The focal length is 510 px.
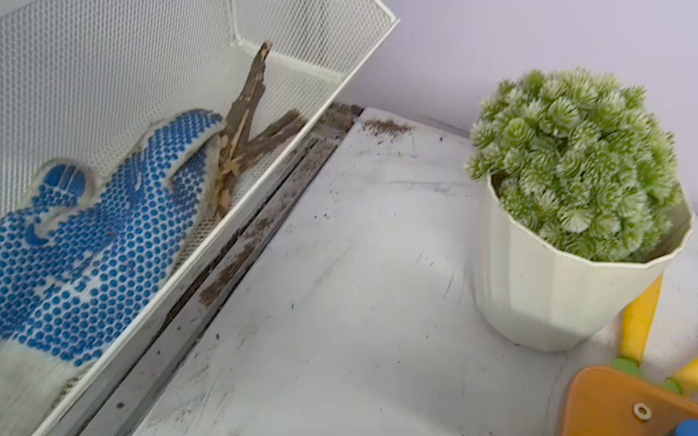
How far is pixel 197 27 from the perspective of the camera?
14.67 inches

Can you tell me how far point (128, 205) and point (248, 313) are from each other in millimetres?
170

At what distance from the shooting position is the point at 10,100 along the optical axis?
0.862 feet

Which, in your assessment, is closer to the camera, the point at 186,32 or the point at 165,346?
the point at 186,32

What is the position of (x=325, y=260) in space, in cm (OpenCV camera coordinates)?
(-2.0, 3.5, 44.7)

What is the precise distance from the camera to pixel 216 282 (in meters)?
0.448

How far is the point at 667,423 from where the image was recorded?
0.682ft

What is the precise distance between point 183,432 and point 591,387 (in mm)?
262

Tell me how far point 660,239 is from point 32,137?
37.2cm

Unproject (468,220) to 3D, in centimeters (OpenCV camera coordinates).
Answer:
(11.5, 0.3, 48.4)

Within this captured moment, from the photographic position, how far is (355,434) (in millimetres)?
347

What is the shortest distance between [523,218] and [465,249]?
0.491 feet

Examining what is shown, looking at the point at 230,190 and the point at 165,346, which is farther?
the point at 165,346

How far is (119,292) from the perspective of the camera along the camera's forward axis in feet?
0.757

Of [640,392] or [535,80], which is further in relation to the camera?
[535,80]

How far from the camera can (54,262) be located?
260 mm

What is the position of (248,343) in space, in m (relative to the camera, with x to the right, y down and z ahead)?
(-0.077, 0.090, 0.391)

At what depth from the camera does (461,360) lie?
15.24 inches

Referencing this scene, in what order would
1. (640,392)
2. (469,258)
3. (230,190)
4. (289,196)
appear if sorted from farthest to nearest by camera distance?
(289,196) → (469,258) → (230,190) → (640,392)

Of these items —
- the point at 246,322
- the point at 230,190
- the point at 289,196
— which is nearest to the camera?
the point at 230,190

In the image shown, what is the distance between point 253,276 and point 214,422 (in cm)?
11.9

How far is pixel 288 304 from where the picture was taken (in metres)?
0.415
